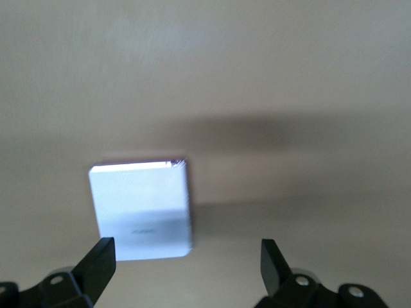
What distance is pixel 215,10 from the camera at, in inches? 7.1 in
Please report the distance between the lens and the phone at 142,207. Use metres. 0.209 m
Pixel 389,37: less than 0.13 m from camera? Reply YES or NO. NO
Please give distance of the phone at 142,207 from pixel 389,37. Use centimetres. 23.3 cm
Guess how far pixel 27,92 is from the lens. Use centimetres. 19.6 cm
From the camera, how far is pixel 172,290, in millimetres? 246 mm
